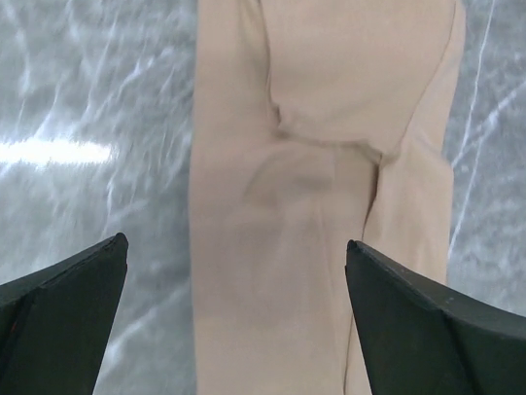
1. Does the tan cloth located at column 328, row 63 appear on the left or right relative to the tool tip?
Right.
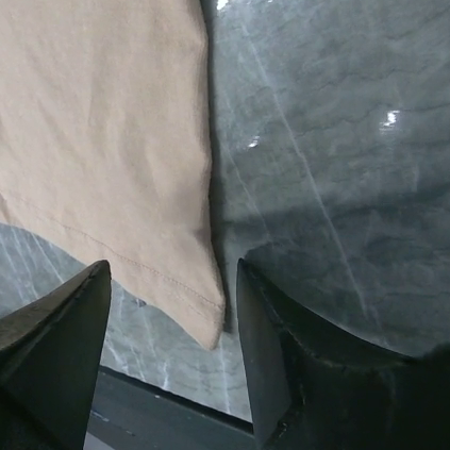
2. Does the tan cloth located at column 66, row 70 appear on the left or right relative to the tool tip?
Left.
